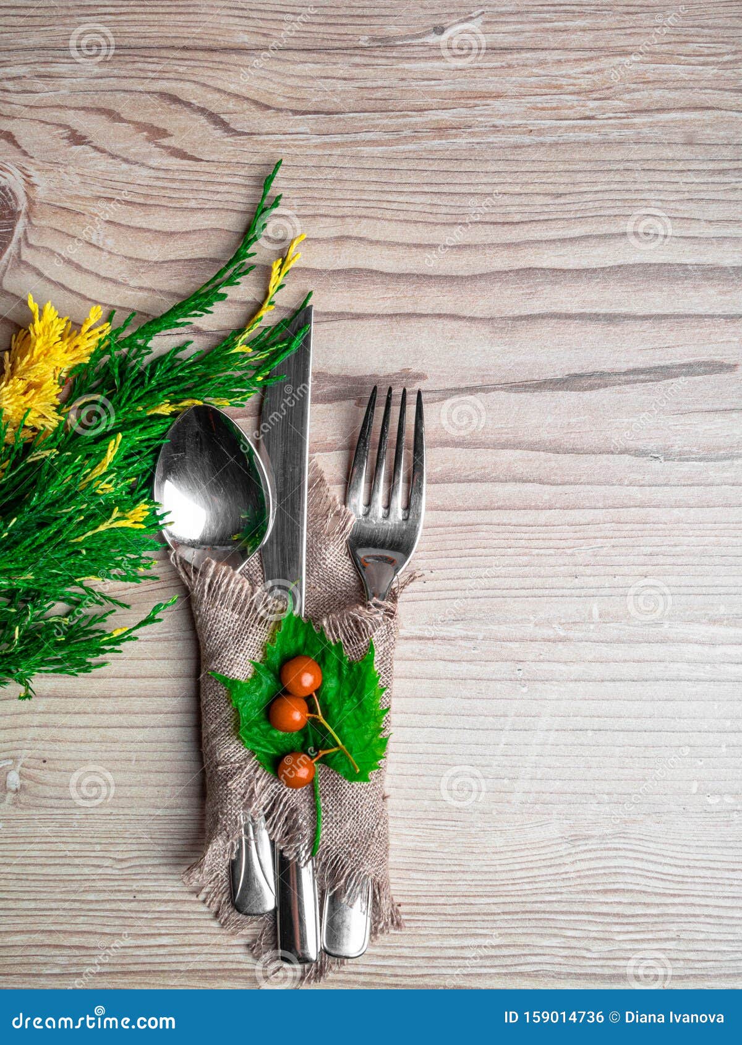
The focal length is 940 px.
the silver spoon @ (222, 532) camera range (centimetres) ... 32.1
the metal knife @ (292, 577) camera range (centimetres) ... 32.0
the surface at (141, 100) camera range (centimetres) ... 33.4
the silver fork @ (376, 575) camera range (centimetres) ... 32.1
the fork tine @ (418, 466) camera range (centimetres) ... 32.6
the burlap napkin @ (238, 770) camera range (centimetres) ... 31.1
